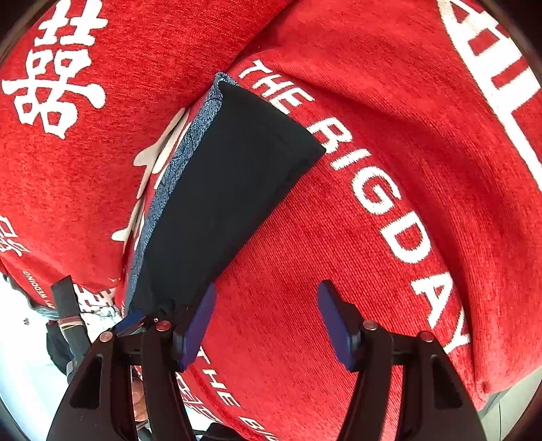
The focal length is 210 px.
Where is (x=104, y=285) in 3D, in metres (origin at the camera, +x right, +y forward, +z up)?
(-0.563, 0.548, -0.187)

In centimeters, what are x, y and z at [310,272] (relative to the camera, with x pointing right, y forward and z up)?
(3.0, 14.0, -2.8)

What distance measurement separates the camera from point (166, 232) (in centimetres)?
24.6

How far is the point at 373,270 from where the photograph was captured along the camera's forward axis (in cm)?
12.0

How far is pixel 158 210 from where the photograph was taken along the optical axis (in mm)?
254

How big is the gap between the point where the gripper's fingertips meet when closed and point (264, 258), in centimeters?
3.4

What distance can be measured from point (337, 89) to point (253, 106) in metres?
0.07

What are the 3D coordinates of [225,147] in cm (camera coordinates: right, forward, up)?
(-3.6, 17.2, 7.4)

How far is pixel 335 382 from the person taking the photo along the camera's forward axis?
121 millimetres

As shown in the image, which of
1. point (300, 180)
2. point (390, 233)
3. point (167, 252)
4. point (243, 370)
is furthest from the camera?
point (167, 252)

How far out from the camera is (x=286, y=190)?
14.6 cm

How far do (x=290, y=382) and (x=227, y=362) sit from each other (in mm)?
78

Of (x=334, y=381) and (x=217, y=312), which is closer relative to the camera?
(x=334, y=381)

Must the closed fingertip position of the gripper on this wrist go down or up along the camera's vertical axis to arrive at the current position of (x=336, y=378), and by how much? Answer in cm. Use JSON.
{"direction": "down", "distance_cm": 7.2}

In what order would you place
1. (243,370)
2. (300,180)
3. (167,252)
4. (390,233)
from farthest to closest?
(167,252) → (243,370) → (300,180) → (390,233)

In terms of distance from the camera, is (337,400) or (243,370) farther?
(243,370)

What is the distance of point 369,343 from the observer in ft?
0.21

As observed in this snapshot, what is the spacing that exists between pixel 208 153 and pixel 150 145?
14.2cm

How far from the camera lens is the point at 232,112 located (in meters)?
0.16

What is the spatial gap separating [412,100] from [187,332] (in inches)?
6.91

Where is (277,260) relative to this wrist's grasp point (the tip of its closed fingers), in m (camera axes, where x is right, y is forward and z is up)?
(0.007, 0.024, 0.016)

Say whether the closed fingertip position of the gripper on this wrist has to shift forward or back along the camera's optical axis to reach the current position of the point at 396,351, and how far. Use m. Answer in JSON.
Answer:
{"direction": "back", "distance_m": 0.070}

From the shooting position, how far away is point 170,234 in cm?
23.9

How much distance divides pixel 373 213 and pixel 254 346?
145 mm

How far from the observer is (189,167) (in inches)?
8.04

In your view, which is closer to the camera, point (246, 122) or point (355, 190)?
point (355, 190)

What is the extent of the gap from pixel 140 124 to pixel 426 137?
305mm
